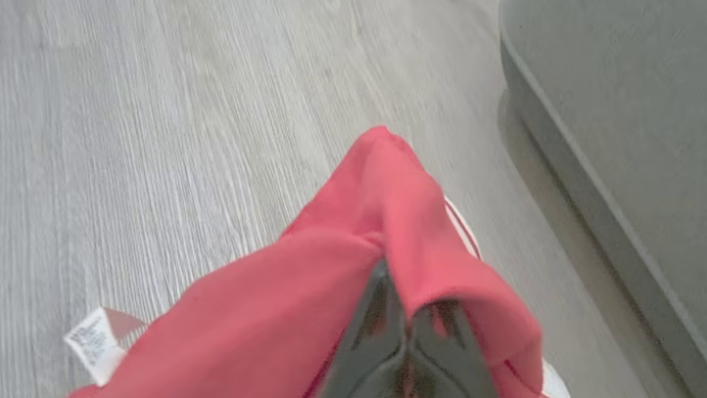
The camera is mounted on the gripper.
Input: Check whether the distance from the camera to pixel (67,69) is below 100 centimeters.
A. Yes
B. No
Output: A
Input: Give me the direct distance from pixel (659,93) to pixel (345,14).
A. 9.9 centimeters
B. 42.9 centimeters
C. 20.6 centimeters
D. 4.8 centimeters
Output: B
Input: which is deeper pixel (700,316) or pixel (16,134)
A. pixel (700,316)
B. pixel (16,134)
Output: B
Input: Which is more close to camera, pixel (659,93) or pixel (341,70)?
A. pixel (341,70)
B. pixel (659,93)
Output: B
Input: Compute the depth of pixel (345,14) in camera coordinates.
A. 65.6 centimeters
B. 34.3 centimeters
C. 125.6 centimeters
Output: A
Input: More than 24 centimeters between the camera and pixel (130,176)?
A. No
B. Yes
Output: B
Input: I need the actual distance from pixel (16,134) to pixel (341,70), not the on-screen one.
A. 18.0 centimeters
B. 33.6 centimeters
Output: B
